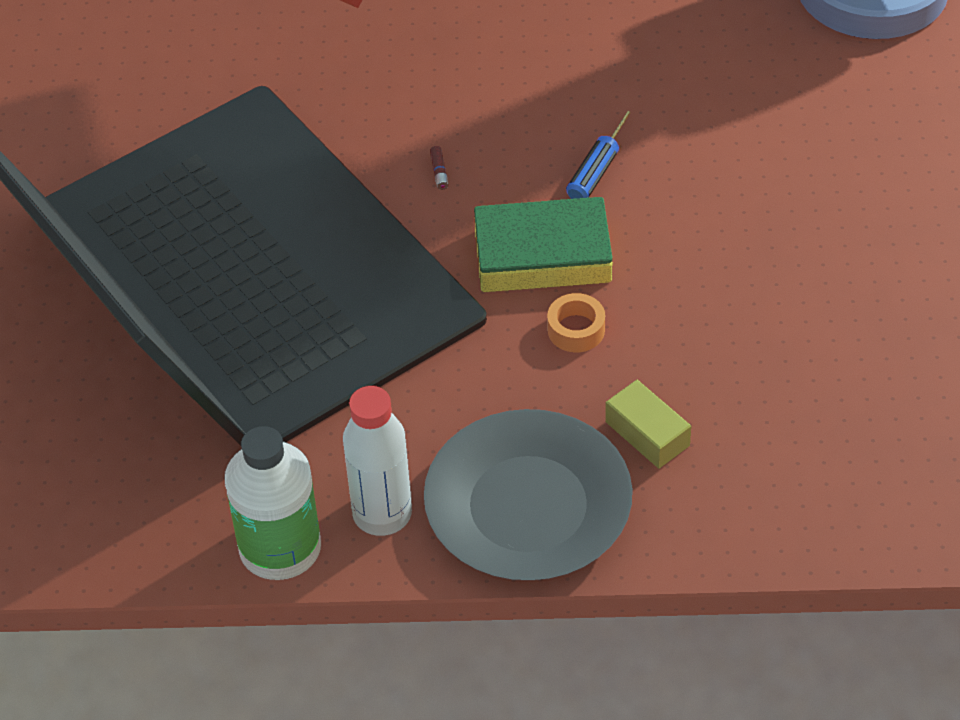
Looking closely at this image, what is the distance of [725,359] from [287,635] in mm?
756

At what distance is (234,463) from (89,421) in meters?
0.209

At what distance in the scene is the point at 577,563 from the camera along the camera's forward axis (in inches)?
68.02

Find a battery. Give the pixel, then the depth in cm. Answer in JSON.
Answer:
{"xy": [439, 167], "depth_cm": 199.6}

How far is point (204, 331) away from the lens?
74.24 inches

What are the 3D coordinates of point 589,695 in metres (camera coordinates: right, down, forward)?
(0.114, 0.348, 2.380)

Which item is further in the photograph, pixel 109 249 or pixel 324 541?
pixel 109 249

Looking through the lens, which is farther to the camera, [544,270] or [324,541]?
[544,270]

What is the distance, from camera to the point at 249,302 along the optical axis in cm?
190.5

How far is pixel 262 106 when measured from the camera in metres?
2.047

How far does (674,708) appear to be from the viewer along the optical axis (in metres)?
2.367

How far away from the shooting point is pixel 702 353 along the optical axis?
1873 millimetres

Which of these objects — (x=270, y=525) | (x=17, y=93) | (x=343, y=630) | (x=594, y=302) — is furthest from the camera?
(x=343, y=630)

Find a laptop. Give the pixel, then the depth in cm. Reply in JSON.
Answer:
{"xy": [254, 266], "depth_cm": 192.8}

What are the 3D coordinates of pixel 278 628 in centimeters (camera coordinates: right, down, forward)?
(-21.5, 28.6, 244.1)

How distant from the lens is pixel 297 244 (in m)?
1.943

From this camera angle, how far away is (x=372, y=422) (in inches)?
65.75

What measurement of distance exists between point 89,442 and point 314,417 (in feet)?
0.596

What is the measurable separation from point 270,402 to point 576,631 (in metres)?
0.696
